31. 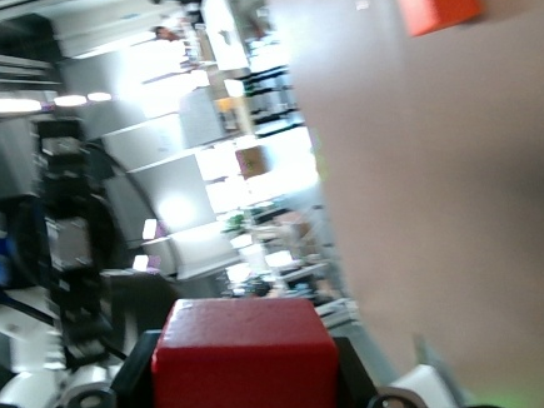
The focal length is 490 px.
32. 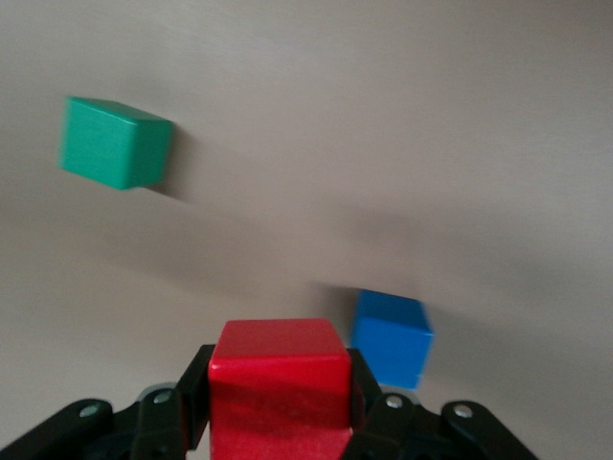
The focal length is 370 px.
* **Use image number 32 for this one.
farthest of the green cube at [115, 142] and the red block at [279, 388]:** The green cube.
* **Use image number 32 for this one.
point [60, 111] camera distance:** 288 millimeters.
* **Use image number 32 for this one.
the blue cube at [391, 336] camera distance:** 247 millimeters.
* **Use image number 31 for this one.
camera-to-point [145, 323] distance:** 274 millimeters.
